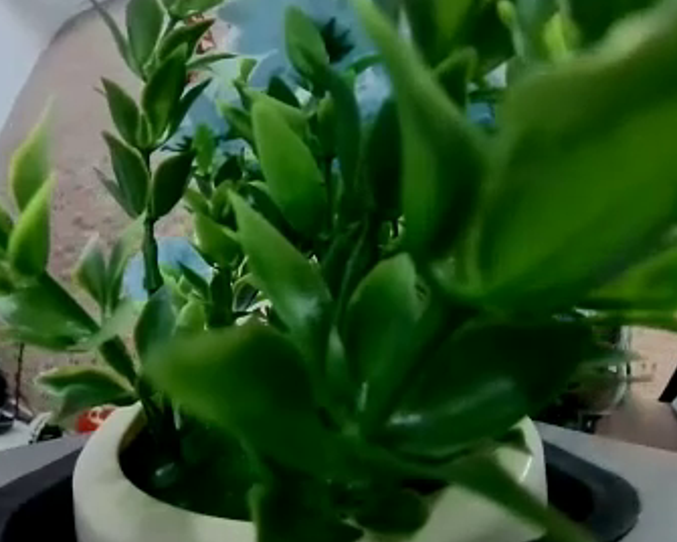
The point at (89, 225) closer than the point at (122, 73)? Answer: Yes.
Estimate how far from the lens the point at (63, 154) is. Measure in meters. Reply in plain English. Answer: The depth is 2.18 m.
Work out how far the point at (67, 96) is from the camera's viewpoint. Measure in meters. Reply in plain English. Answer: About 2.40 m.
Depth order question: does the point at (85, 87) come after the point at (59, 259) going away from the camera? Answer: Yes.
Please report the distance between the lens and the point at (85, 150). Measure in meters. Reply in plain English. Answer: 2.14 m or so.
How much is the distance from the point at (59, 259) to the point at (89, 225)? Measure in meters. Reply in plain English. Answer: Somewhere around 0.42 m.
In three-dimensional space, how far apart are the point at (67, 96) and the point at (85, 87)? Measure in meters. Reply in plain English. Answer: About 0.32 m.
